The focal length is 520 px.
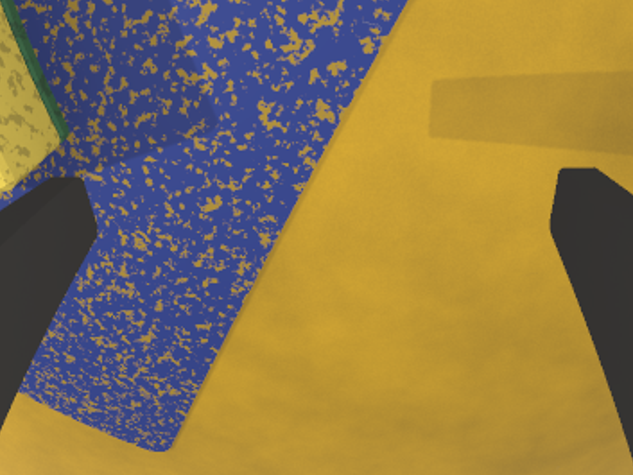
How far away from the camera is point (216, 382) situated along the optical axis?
0.230 m

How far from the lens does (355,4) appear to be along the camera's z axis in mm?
132

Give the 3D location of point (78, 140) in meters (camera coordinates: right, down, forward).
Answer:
(-0.083, -0.031, 0.163)

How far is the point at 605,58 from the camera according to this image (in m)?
0.135

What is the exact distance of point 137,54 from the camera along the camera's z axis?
0.145m

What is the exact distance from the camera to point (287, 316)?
0.202 meters

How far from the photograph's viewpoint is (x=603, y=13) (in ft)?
0.416

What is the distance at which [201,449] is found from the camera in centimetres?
26.7

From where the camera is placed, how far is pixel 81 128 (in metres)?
0.160

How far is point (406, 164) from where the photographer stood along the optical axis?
0.161 m
